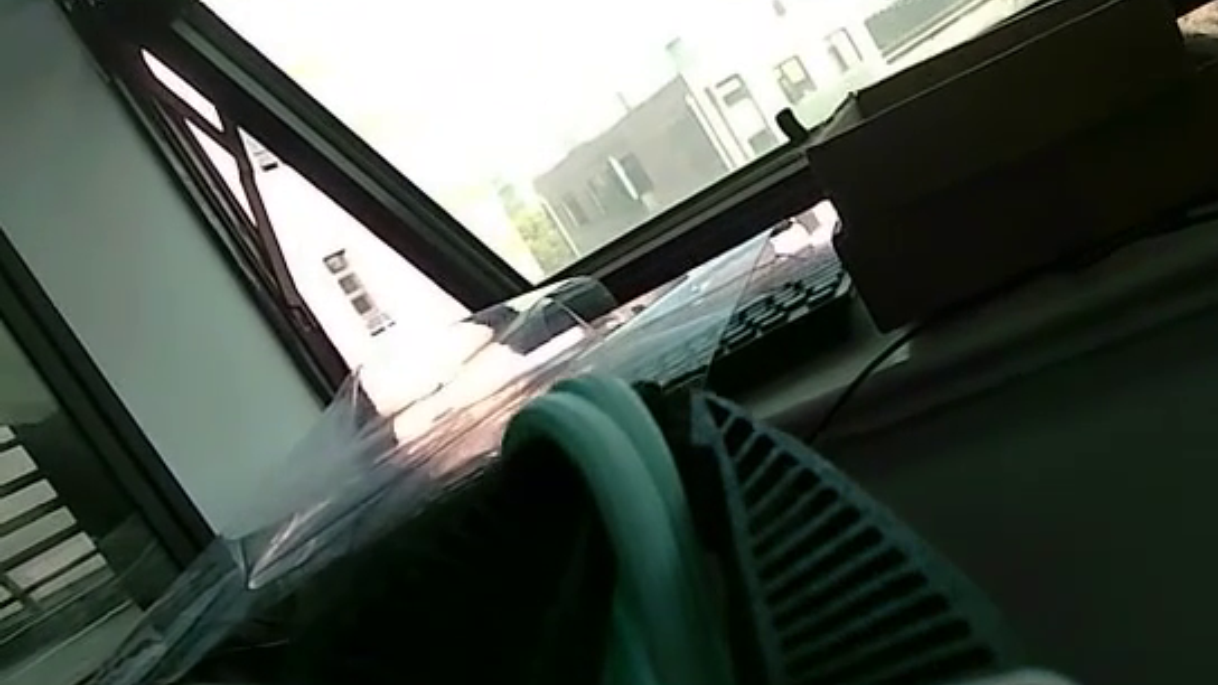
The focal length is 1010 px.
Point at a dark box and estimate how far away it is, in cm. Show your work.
Position in the image: (1031, 144)
Edge pixels: (1005, 51), (1092, 247)
Apparent size = √((1092 − 1005)² + (247 − 51)²) = 214 px
True size ≈ 8.7 cm
Depth = focal length × true size ÷ apparent size = 1010 × 8.7 ÷ 214 = 41.1 cm
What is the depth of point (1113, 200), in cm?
40.0
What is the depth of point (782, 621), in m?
0.092
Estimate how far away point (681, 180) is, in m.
0.905
